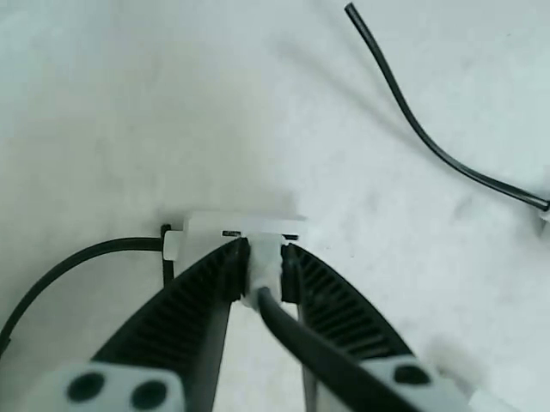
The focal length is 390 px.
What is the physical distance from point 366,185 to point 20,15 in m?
0.178

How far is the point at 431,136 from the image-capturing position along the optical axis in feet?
0.604

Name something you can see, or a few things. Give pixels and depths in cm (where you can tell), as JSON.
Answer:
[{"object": "thin black wire", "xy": [412, 124]}, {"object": "table", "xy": [130, 103], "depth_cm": 18.0}, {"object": "white plug", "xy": [264, 273], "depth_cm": 12.2}, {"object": "thick black lead", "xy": [292, 339], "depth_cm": 8.8}, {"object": "white socket block", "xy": [225, 230], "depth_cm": 16.7}]

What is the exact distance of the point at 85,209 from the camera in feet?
0.564

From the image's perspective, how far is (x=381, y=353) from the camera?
0.279 ft

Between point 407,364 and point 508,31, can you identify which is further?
point 508,31

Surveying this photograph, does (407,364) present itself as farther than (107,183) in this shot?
No

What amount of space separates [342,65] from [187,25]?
0.241 ft

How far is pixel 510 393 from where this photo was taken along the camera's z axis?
180mm

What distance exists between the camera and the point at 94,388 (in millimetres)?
72

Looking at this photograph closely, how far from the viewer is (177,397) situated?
0.233 ft

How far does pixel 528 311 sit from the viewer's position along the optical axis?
0.183 meters

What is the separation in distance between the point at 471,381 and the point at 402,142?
108 mm

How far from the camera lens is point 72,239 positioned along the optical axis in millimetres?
170

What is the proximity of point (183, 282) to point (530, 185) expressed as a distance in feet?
0.560

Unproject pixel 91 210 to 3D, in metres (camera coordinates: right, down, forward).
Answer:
(-0.078, 0.004, 0.172)

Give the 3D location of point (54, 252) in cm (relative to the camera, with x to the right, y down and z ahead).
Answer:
(-9.2, 2.2, 16.8)
